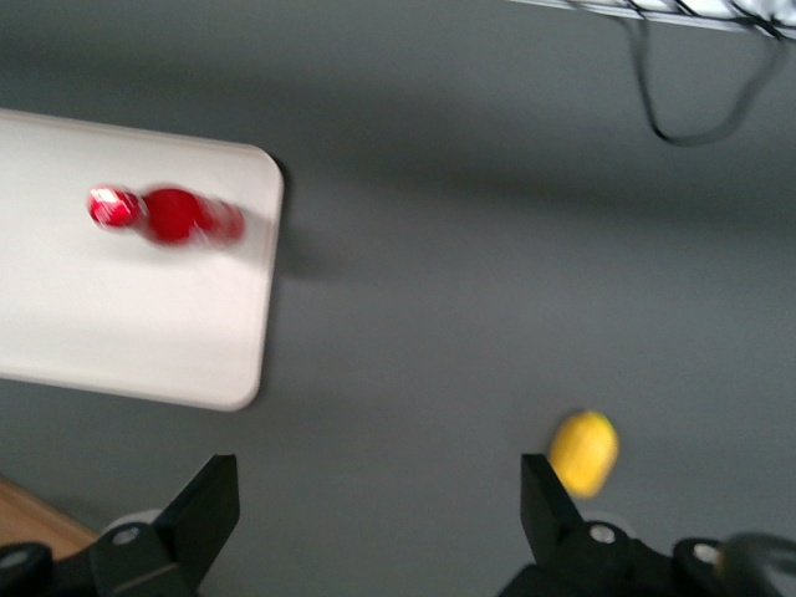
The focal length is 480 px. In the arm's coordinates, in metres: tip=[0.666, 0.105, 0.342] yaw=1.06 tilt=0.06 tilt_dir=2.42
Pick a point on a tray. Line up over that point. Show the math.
Tray: pixel (126, 323)
Going straight down, the gripper lands at: (391, 329)
Error right in the picture: about -0.273 m
Error up in the picture: about 0.011 m
Picture right, in the arm's axes = (cos(yaw), sin(yaw)) = (cos(1.06), sin(1.06)) = (0.489, 0.872)
Picture up, in the arm's axes = (-sin(yaw), cos(yaw)) = (-0.872, 0.489)
Move = error right * picture right + error up * picture up = -0.273 * (0.489, 0.872) + 0.011 * (-0.872, 0.489) = (-0.143, -0.233) m
New position = tip + move = (0.666, 0.105) + (-0.143, -0.233) = (0.523, -0.128) m
Distance to move = sqrt((-0.143)^2 + (-0.233)^2) = 0.273 m
Already lined up (within 0.02 m)? 0.273 >= 0.02, so no
